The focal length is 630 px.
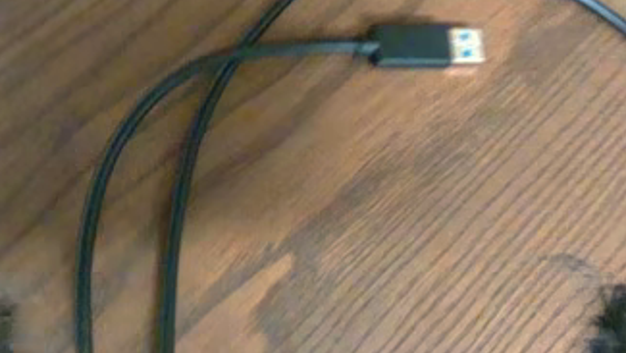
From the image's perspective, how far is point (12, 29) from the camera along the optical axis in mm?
182

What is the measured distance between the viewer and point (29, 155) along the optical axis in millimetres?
176

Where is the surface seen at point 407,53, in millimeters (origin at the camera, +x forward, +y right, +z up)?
(206, 31, 41)

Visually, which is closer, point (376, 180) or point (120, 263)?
point (120, 263)

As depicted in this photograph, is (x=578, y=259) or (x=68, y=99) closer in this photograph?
(x=68, y=99)

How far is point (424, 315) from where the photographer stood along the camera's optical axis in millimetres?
194

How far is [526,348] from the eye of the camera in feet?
0.656

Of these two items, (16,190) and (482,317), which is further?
(482,317)

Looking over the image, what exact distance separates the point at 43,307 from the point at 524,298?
0.471ft

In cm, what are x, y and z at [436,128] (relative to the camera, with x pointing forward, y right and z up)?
(20.9, 4.1, 1.6)

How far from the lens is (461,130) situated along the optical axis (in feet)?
0.692

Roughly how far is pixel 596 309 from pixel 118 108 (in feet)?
0.536

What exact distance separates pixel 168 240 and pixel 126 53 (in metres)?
0.059

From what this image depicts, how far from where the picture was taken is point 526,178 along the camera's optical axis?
213mm

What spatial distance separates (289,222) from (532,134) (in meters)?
0.091

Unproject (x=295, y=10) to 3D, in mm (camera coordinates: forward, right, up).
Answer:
(206, -6, 56)

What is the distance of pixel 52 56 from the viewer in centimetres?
18.3

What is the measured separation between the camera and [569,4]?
0.234 meters

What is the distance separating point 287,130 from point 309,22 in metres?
0.039

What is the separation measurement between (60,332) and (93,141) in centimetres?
5.4

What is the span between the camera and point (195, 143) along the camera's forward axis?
0.613 feet
